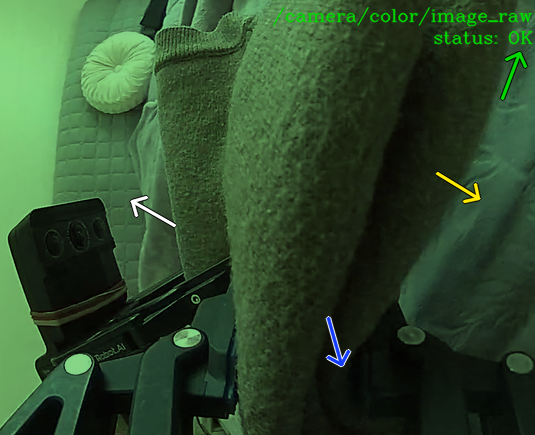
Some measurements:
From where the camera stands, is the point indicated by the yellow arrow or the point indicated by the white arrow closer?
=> point indicated by the yellow arrow
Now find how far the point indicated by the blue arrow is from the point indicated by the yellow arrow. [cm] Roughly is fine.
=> 11
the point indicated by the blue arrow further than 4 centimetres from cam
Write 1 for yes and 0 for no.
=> 1
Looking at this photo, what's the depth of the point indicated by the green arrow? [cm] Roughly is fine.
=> 11
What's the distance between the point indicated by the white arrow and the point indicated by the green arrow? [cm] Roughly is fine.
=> 149
